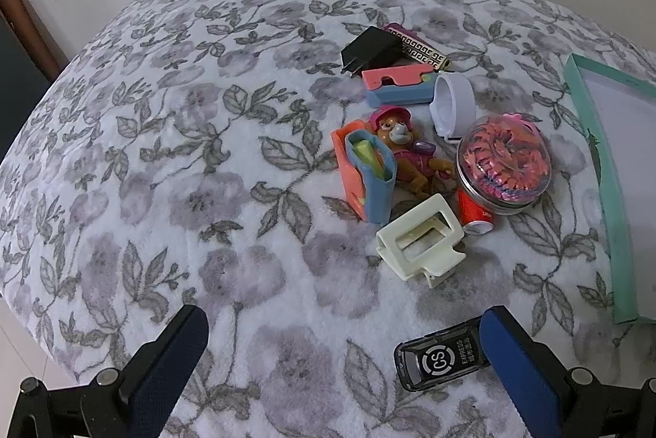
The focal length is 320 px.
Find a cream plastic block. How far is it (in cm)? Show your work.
Location: (438, 261)
Edge pixels: (403, 214), (444, 278)
Span in the image = sqrt((444 - 403)^2 + (278 - 214)^2) = 76 px
Physical span: about 4.8 cm
Depth = focal length * physical span / span in the image = 320 * 4.8 / 76 = 20.2 cm
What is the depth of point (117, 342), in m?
0.207
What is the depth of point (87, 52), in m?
0.455
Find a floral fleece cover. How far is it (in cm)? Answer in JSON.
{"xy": [173, 171], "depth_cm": 27.3}
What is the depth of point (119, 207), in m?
0.263
